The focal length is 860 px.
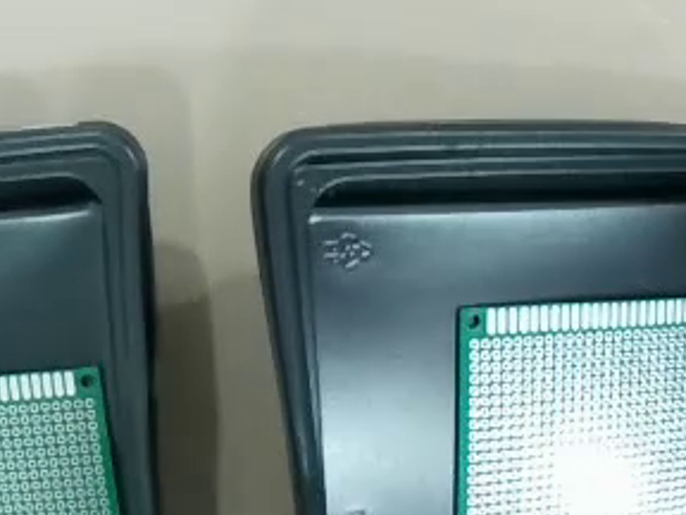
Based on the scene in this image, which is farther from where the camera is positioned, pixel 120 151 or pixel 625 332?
pixel 625 332

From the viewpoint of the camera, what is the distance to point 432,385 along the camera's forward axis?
173mm

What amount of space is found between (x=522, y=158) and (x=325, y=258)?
4.4 centimetres

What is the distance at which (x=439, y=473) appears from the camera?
175 mm

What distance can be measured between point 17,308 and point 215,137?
5.6 cm

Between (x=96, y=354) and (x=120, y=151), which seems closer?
(x=120, y=151)

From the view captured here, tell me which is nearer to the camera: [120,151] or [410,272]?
[120,151]

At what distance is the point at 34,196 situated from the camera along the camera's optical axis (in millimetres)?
165

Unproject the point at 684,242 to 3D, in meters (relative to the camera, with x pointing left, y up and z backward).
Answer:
(-0.075, 0.004, -0.179)

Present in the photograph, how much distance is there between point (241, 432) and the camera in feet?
0.610

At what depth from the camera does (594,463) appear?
0.181m

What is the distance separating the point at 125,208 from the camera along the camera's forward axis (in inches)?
5.89

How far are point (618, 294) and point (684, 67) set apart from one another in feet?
0.201

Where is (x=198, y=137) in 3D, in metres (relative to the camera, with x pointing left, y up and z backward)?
(0.031, 0.026, -0.182)

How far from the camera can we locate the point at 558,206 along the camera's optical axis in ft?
0.570

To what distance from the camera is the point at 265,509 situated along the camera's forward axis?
7.37 inches

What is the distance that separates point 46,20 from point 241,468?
10.8cm

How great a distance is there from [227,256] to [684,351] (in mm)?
104

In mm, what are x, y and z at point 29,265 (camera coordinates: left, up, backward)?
(66, -1, -173)

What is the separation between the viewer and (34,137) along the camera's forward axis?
0.479ft
